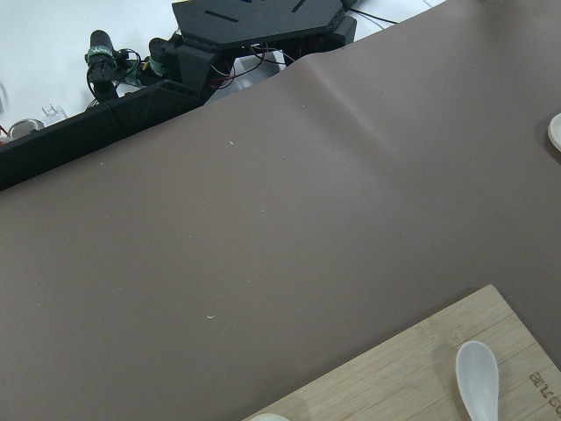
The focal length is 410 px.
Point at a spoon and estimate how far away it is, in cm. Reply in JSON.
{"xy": [476, 363], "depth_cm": 35.5}
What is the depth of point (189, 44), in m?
0.57
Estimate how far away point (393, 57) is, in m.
0.59
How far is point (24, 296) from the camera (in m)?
0.43
